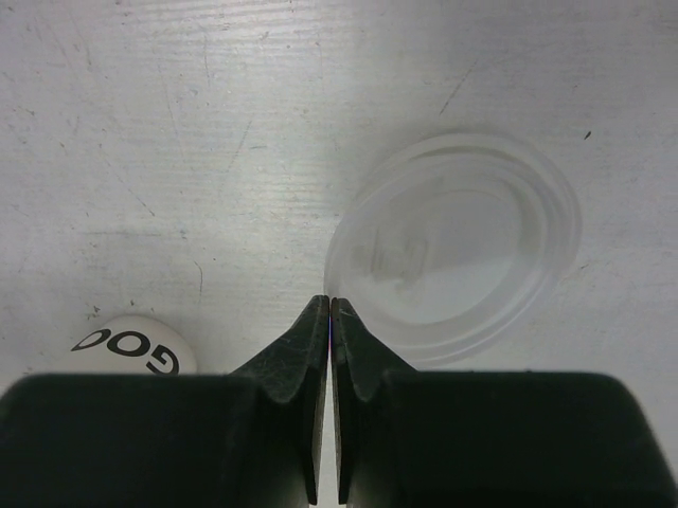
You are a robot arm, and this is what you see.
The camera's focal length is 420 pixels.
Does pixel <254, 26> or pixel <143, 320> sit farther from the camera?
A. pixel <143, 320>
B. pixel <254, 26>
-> A
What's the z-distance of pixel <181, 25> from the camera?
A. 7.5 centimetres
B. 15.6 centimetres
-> B
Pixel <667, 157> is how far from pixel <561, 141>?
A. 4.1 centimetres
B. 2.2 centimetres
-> A
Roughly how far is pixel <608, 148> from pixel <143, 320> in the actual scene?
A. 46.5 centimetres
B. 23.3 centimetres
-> B
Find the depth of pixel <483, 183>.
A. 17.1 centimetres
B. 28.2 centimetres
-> A
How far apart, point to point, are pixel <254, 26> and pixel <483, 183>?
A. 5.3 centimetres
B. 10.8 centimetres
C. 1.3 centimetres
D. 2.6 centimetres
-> B
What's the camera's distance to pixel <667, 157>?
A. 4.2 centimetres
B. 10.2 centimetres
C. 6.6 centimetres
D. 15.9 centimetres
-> D
